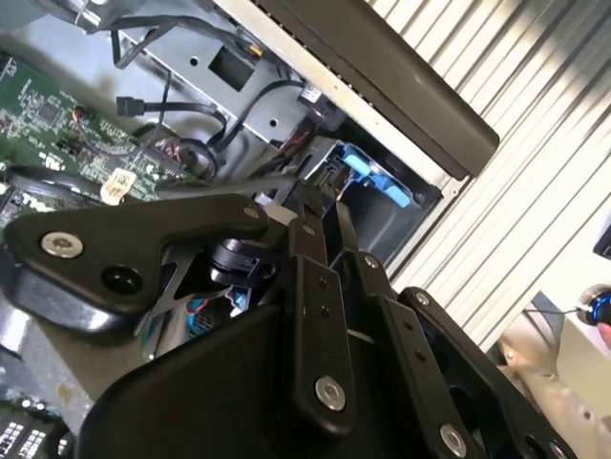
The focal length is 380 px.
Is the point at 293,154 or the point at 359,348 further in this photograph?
the point at 293,154

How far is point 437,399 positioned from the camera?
0.073 meters

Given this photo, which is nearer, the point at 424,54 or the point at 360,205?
the point at 360,205

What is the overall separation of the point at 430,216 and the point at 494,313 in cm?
31.2

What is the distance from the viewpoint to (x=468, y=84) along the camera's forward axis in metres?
0.371

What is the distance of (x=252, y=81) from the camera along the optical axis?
0.791ft

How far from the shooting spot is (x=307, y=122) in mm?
256

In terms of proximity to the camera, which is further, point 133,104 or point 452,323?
point 133,104

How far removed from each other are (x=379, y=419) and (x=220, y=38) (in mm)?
217

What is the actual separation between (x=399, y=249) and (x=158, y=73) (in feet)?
0.789

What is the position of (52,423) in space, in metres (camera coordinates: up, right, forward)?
(-0.190, -0.245, 0.365)

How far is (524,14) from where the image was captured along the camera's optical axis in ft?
1.186

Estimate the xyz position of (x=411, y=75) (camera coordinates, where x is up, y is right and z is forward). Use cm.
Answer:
(7.8, 5.5, 19.0)

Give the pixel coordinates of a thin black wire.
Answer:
(250, 183)

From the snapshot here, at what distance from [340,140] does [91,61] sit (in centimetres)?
22.6

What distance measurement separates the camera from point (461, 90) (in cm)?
37.2

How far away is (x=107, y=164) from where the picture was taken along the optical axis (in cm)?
31.1

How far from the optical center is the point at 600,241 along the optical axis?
59.4 centimetres
